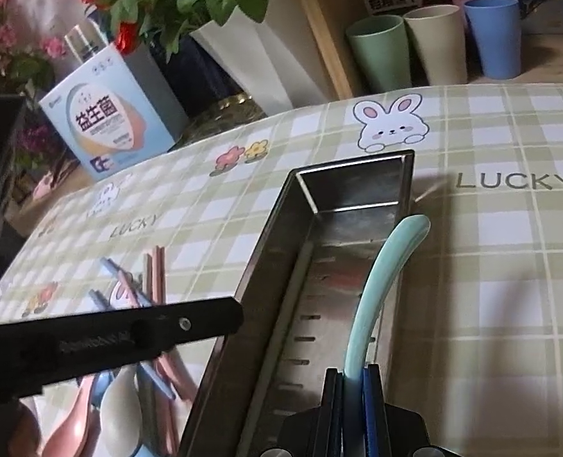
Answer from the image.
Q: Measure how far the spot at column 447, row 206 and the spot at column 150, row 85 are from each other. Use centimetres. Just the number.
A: 58.1
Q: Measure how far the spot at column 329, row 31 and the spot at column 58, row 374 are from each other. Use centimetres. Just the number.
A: 40.9
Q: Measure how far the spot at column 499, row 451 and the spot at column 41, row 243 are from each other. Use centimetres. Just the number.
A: 74.7
